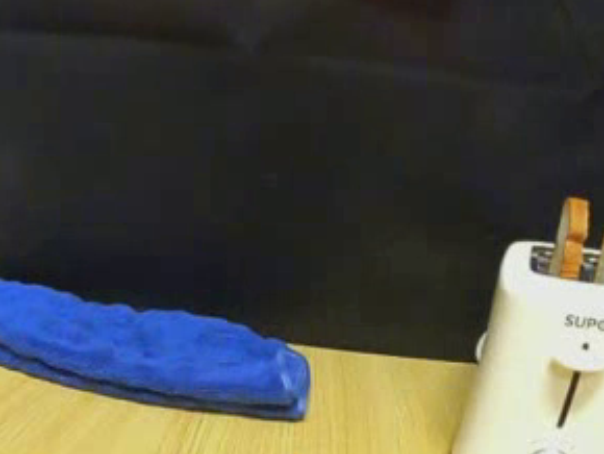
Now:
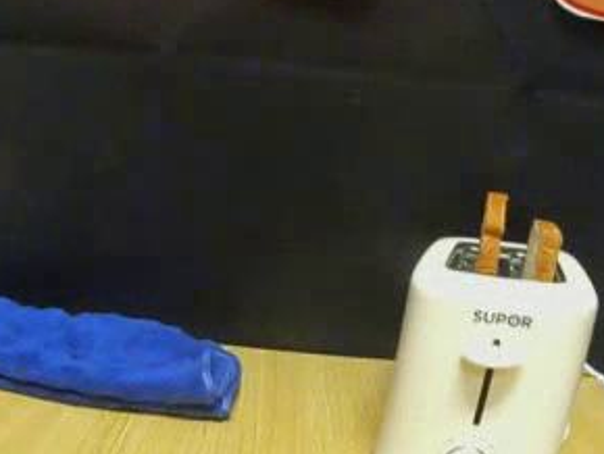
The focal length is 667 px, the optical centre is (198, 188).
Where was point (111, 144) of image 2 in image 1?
[186, 140]
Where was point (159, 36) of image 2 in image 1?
[238, 32]
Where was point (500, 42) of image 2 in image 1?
[578, 49]
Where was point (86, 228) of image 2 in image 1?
[157, 224]
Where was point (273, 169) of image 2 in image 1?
[351, 169]
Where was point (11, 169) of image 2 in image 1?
[81, 163]
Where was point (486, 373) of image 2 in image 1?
[573, 377]
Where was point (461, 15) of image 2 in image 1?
[541, 20]
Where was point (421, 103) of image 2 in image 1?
[501, 106]
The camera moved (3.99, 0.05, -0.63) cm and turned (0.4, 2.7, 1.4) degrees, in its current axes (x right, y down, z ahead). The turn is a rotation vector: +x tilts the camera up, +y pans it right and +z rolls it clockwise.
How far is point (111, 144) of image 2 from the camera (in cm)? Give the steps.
Match in image 1: (186, 140)
Lens distortion: too large to triangulate
Estimated depth: about 61.1 cm
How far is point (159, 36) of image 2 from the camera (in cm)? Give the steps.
Match in image 1: (238, 32)
Lens distortion: too large to triangulate
Estimated depth: about 57.8 cm
